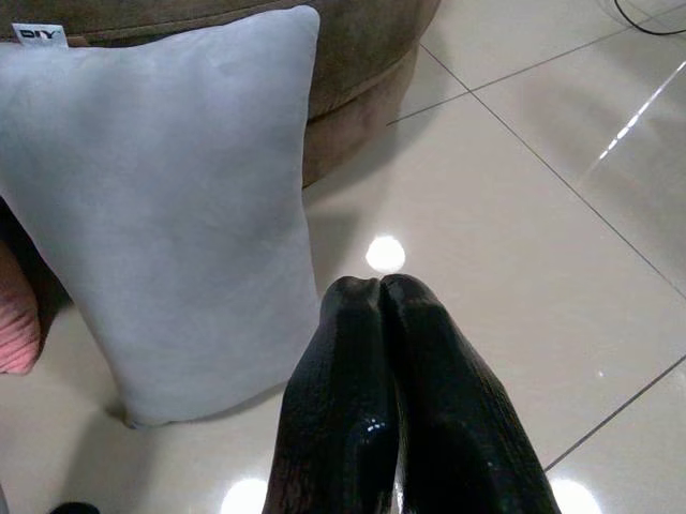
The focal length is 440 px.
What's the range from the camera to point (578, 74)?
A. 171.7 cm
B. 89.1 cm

B

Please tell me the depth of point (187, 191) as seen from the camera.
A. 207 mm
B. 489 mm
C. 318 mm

C

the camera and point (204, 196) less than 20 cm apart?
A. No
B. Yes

A

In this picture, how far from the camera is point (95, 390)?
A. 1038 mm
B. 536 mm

B

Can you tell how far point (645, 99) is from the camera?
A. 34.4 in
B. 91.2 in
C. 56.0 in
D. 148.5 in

A

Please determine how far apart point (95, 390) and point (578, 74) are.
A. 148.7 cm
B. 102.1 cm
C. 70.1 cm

B

